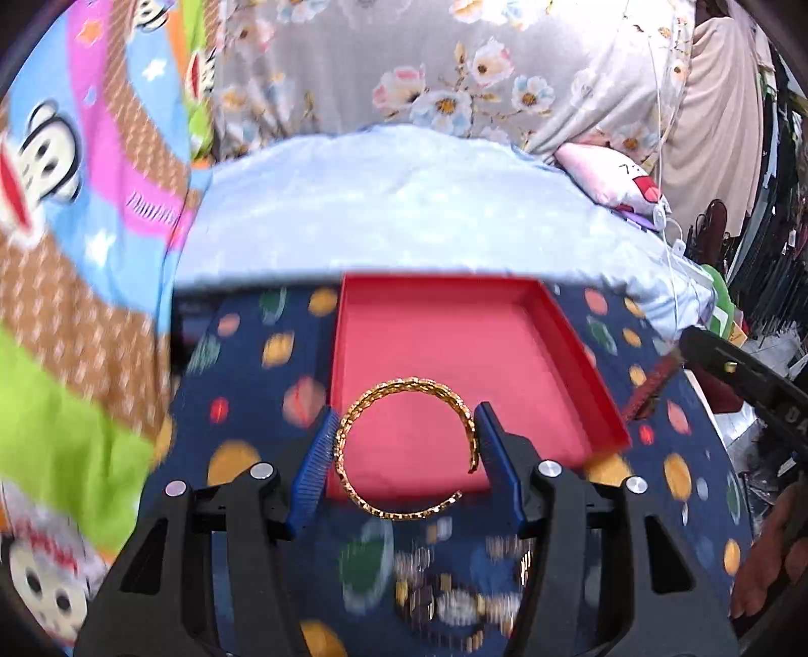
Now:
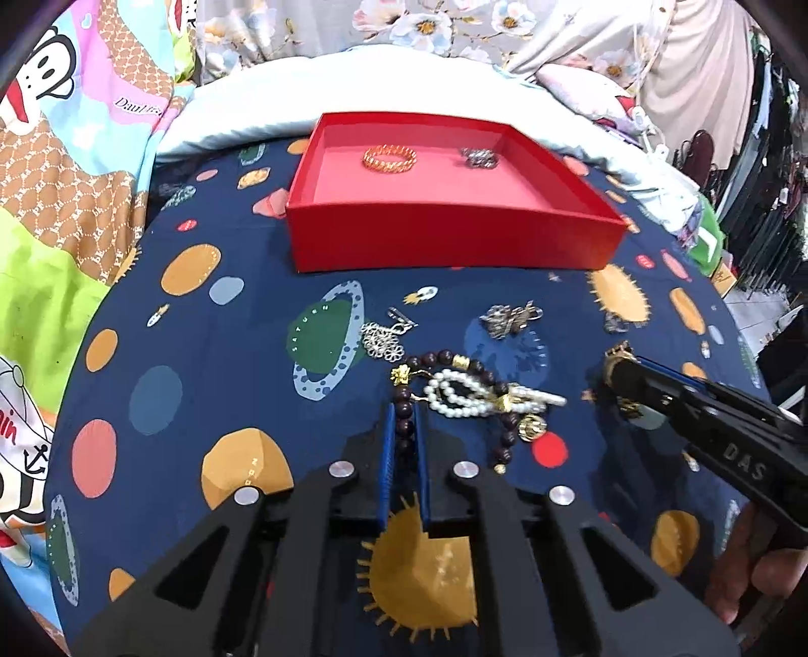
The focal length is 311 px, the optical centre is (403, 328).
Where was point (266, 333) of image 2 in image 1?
[317, 557]
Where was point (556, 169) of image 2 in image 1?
[576, 352]
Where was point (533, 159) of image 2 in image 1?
[556, 331]
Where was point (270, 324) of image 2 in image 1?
[319, 549]
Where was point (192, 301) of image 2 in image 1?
hidden
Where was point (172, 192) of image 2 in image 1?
[193, 313]
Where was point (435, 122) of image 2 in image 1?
[459, 283]
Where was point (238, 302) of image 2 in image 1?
hidden
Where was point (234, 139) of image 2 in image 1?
[252, 284]
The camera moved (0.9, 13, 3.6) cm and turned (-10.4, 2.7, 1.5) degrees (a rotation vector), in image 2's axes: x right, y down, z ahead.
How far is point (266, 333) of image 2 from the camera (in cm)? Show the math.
Same point in image 1: (317, 557)
Lens distortion: too large to triangulate
Estimated depth ≈ 16.1 cm
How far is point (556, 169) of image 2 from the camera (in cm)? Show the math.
Same point in image 1: (576, 352)
Lens distortion: too large to triangulate
Estimated depth ≈ 25.9 cm
